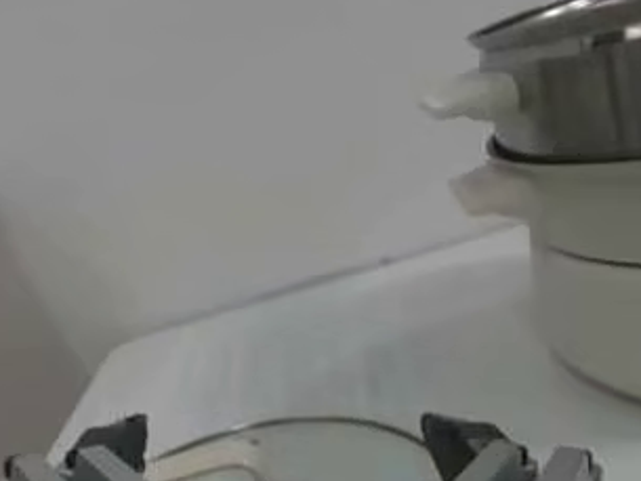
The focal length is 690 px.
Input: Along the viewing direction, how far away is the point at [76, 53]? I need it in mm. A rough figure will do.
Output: around 714 mm
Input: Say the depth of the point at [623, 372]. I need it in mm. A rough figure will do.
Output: around 393 mm
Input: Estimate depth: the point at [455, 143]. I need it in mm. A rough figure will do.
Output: around 747 mm
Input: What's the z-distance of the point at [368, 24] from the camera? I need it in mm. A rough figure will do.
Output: around 714 mm
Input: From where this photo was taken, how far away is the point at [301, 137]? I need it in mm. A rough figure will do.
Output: around 742 mm
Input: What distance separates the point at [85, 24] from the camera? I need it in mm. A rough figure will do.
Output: around 707 mm
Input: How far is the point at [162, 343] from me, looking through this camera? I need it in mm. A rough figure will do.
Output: around 728 mm
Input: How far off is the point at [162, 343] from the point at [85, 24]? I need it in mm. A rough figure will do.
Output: around 346 mm
